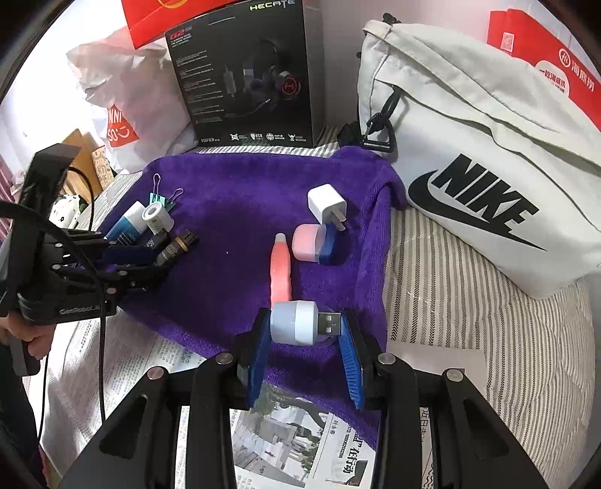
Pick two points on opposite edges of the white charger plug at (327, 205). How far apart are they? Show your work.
True size ≈ 4.7 cm
Opposite edges: (314, 187), (344, 228)
Apparent size = sqrt((344 - 314)^2 + (228 - 187)^2) = 51 px
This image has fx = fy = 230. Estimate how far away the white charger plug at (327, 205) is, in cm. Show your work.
Depth = focal length * true size / apparent size = 230 * 4.7 / 51 = 21.2 cm
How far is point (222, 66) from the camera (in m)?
0.220
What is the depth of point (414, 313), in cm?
16.7
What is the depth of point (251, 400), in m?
0.065
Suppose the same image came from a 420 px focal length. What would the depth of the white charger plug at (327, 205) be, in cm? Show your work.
Depth = focal length * true size / apparent size = 420 * 4.7 / 51 = 38.7 cm
